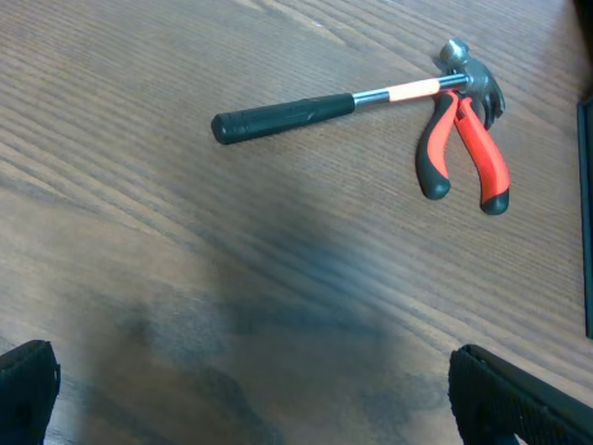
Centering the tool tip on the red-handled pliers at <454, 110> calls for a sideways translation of five inches right.
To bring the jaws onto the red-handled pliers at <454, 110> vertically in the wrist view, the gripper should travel one inch up.
